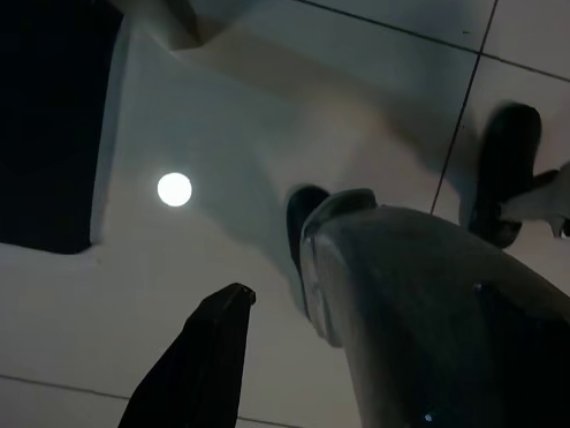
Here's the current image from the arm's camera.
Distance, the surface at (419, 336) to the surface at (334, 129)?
approx. 49.1 cm
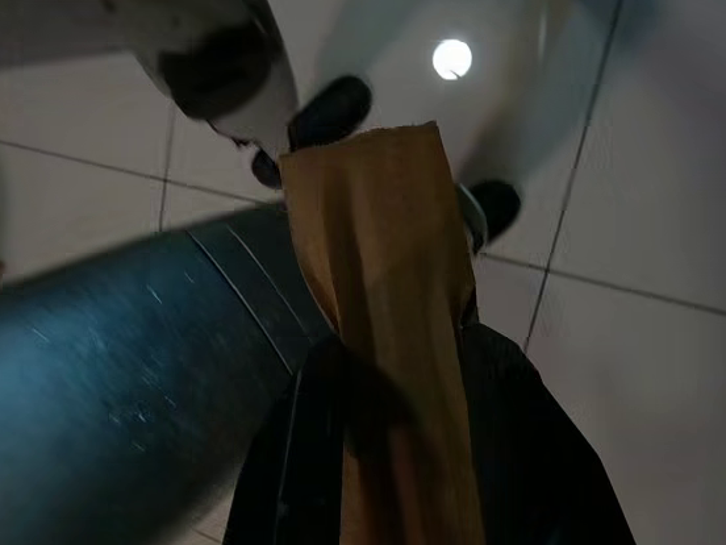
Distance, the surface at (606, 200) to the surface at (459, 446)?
approx. 55.7 cm
